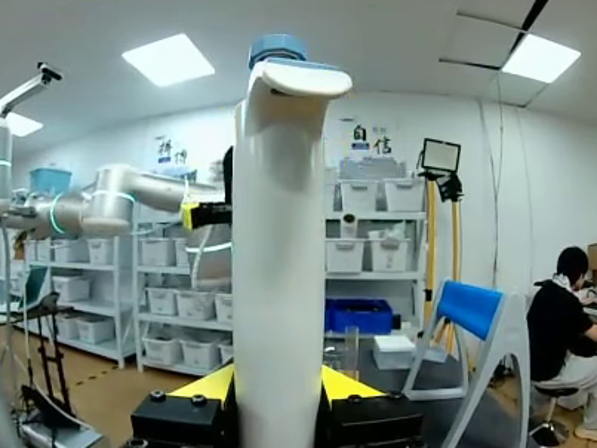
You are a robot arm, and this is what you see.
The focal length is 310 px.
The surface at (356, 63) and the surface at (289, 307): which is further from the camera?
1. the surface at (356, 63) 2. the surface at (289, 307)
1
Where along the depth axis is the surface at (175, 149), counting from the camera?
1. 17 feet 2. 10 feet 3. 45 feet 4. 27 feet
2
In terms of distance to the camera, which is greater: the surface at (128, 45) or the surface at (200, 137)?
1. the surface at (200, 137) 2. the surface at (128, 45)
1
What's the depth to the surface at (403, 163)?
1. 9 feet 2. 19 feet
1
